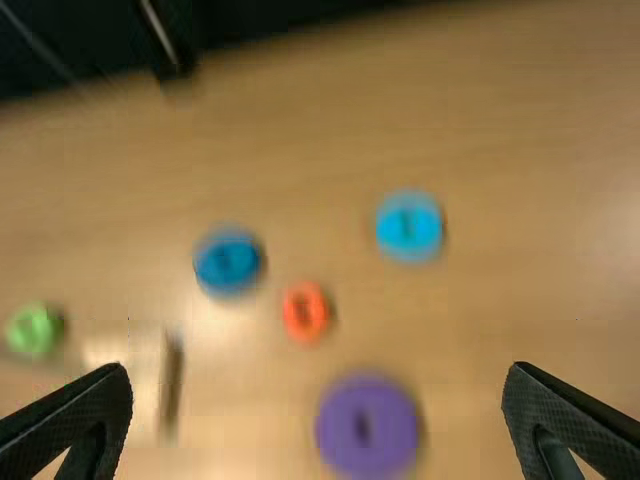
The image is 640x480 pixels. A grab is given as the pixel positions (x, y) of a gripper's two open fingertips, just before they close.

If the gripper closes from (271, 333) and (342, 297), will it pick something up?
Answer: Yes

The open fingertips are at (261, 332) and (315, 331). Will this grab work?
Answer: No

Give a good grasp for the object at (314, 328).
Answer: [[278, 335], [335, 296]]

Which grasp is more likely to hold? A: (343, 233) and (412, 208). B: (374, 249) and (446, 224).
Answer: B

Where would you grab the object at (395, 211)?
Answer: [[367, 232], [451, 232]]

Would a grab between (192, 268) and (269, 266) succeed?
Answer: Yes

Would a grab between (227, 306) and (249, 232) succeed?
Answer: Yes

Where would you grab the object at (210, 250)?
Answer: [[196, 296], [262, 239]]

